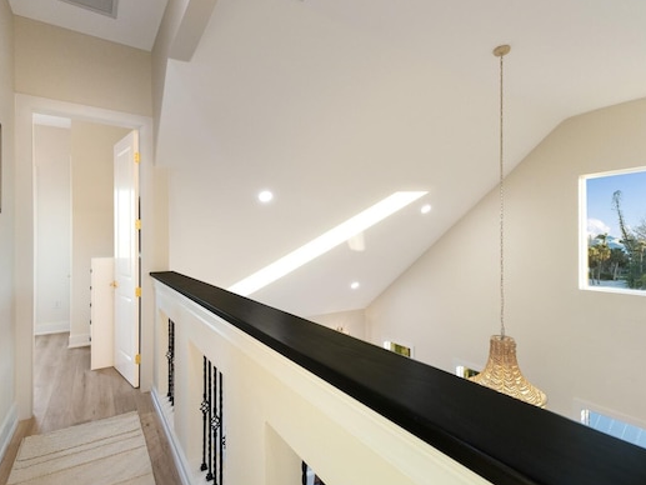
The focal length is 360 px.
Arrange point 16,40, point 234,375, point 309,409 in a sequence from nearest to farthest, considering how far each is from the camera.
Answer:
point 309,409 < point 234,375 < point 16,40

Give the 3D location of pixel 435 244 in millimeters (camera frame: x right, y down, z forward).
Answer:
(1835, 28, 5876)

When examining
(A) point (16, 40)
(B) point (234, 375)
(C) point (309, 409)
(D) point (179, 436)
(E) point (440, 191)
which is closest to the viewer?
(C) point (309, 409)

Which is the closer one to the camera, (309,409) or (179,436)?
(309,409)

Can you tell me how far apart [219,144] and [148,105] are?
0.73m

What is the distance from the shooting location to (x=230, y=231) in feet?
13.2

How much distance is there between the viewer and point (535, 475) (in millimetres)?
409

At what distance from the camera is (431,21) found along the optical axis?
2.51m

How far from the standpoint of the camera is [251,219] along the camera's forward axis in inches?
158

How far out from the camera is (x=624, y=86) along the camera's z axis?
10.8 ft

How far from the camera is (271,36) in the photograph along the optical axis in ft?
8.04

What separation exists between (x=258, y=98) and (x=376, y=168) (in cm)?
159

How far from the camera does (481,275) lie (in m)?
5.15

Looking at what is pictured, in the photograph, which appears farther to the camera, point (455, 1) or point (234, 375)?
point (455, 1)

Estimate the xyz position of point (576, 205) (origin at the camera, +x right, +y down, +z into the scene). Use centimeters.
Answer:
(289, -42, 407)

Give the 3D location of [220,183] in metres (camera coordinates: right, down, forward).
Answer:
(-0.97, -0.57, 3.50)

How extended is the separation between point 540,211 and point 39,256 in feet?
22.4

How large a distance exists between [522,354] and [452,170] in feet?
8.39

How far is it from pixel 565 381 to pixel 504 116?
10.3ft

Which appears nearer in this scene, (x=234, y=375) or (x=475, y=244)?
(x=234, y=375)

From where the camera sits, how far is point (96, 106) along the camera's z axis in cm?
300

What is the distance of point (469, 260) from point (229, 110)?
13.2ft

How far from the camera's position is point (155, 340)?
3099 mm
